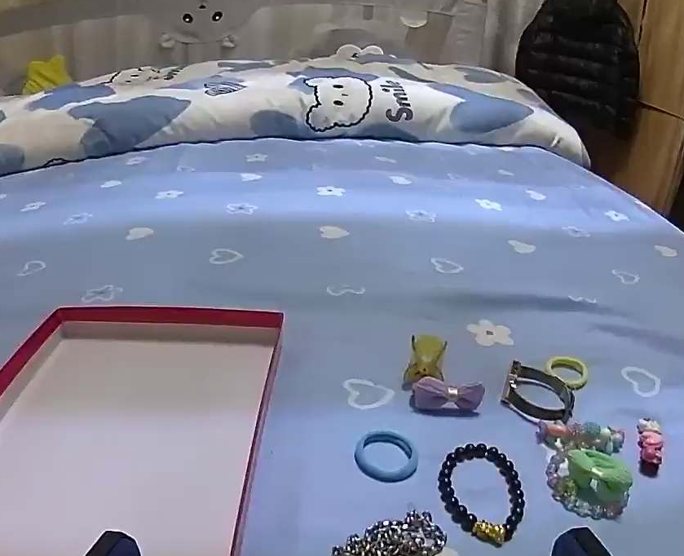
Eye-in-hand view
The point at (293, 214) or the point at (463, 461): which one is farther away from the camera?
the point at (293, 214)
Less than 0.2m from the camera: is that where the point at (527, 372) is?
no
the camera and the point at (548, 266) less than 0.3m apart?
no
Could you estimate how far the point at (42, 458) is from the camera?
0.275m
Could you estimate how far the point at (293, 504) is from the camera?
0.260m
